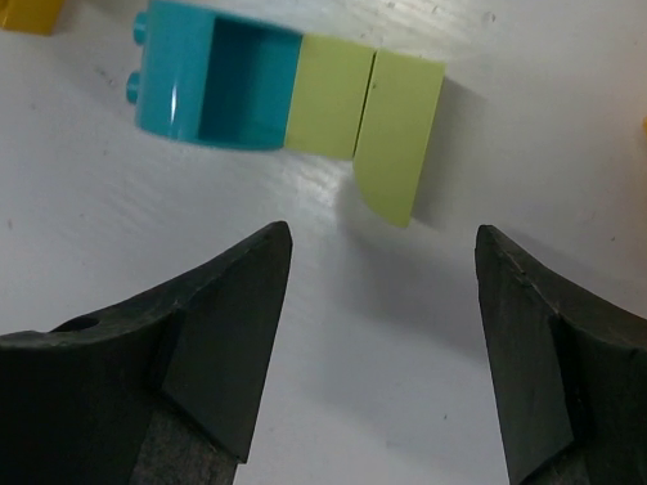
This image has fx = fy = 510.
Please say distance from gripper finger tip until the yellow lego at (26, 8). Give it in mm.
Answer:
~145 millimetres
